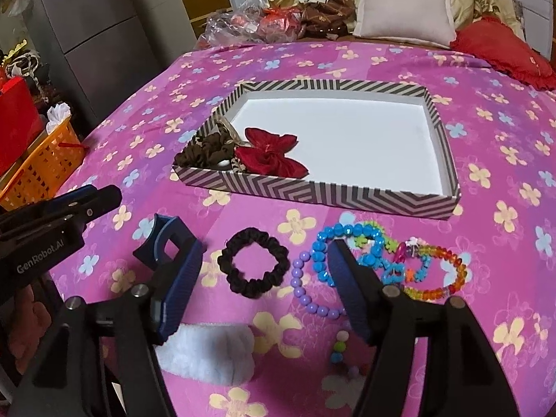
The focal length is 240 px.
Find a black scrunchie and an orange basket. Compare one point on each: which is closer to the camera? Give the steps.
Black scrunchie: pixel (252, 288), depth ≈ 19.1 cm
Orange basket: pixel (55, 160), depth ≈ 42.4 cm
Depths: 19.1 < 42.4
Answer: black scrunchie
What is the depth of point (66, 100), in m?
1.02
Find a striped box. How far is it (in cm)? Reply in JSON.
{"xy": [349, 197], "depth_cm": 21.7}
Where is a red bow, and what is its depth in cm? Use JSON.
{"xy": [265, 158], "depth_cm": 27.3}
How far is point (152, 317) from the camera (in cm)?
6.6
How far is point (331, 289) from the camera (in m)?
0.18
